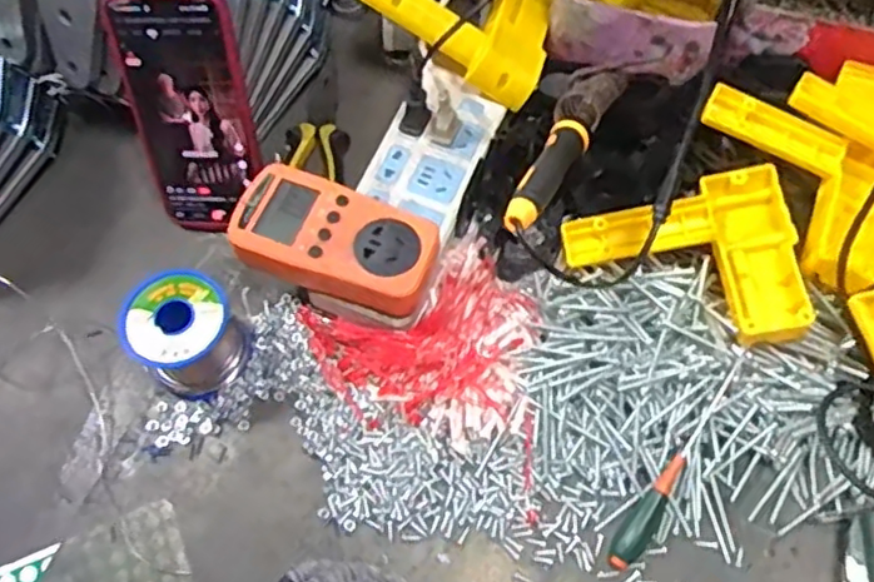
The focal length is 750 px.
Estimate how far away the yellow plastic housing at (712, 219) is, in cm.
48.8
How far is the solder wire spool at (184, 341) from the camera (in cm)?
48.7
